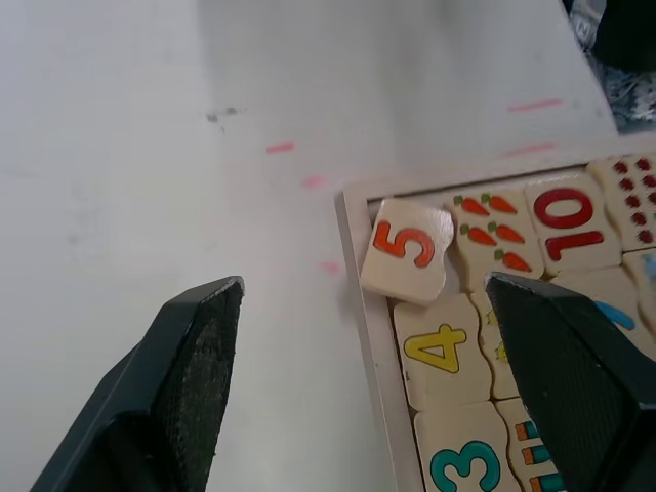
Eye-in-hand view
(1) Depth estimate for the spot at <434, 175>, please. Use cm. Digits only.
Solution: 16.1
(2) Depth estimate for the spot at <227, 144>, please. Use cm. Digits only.
Solution: 17.2
(3) How far does the spot at <211, 380> lie from the point of view of this shot, in cm? Digits only.
Solution: 7.8
(4) Depth reading at the spot at <530, 302>, in cm? Digits only.
Solution: 8.4
